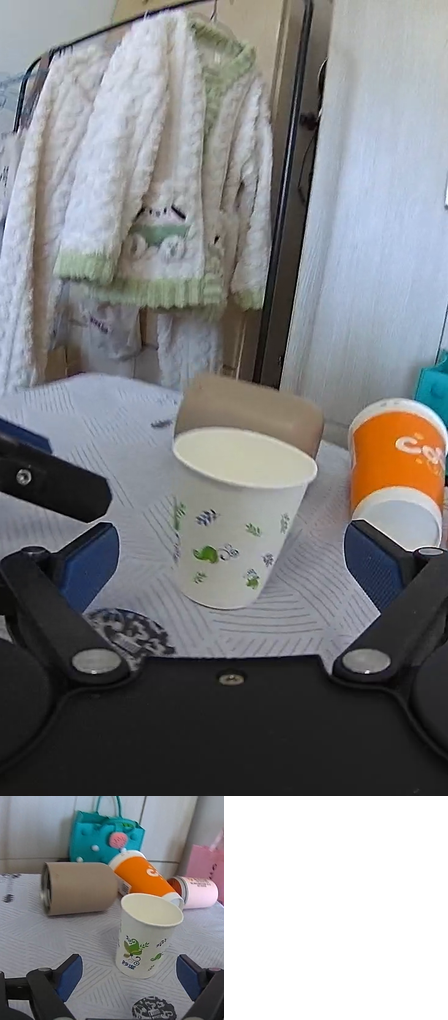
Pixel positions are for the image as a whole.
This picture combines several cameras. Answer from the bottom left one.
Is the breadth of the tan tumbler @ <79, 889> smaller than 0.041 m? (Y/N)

N.

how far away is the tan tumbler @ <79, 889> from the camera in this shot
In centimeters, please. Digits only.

29.3

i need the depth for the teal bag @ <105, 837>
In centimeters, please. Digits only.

83.5

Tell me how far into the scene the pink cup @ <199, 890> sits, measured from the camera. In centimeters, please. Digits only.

40.3

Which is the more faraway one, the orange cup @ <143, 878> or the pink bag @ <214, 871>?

pink bag

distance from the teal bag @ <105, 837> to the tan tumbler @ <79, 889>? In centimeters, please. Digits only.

59.4

